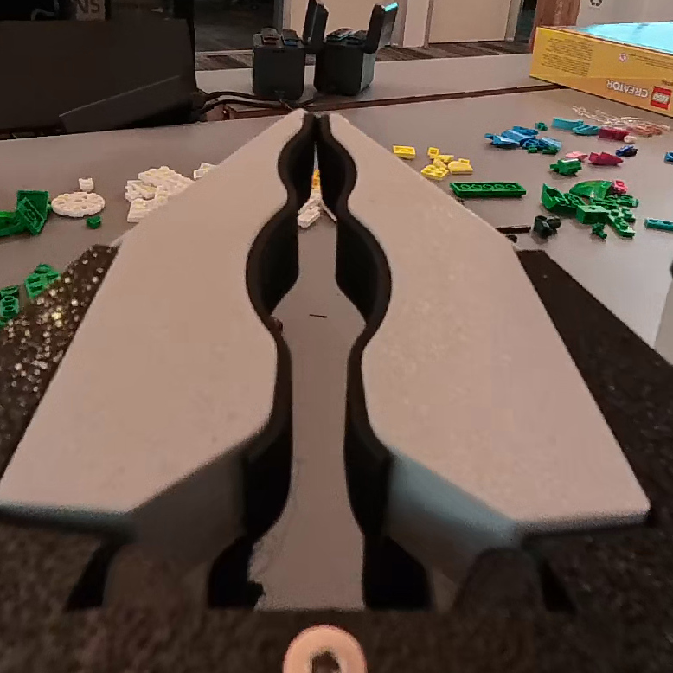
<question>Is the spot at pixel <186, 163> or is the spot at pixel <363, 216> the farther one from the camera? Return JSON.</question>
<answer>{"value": "spot at pixel <186, 163>"}</answer>
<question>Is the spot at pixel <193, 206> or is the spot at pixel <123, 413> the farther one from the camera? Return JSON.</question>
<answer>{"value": "spot at pixel <193, 206>"}</answer>
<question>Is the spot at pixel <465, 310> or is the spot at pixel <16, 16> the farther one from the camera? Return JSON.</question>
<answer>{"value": "spot at pixel <16, 16>"}</answer>
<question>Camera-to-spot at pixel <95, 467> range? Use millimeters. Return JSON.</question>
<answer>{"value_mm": 71}</answer>
